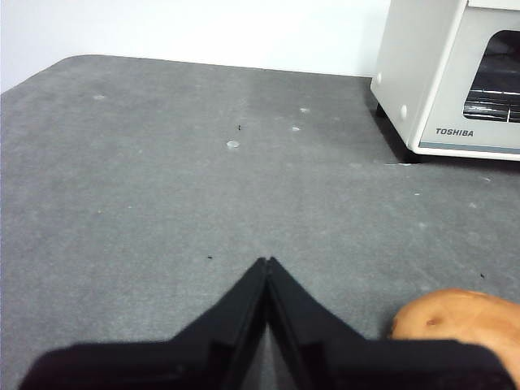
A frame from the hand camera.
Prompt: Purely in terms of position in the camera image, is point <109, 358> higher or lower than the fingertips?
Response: Point <109, 358> is lower in the camera image.

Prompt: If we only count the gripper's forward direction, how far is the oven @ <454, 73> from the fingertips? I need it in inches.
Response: Close to 10.9 inches.

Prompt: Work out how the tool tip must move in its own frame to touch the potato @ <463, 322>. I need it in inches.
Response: Move the gripper 4.0 inches to the right, 2.3 inches down and 2.1 inches forward.

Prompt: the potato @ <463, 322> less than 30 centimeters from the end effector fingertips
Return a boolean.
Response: True

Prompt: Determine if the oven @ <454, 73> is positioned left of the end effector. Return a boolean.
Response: False

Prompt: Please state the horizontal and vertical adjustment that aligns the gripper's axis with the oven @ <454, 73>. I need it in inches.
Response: Aligning the claw with the oven @ <454, 73> in the gripper's own frame takes 7.2 inches to the right and 2.2 inches up.

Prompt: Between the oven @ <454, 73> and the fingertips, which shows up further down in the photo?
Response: In the photo, the fingertips appear further down.

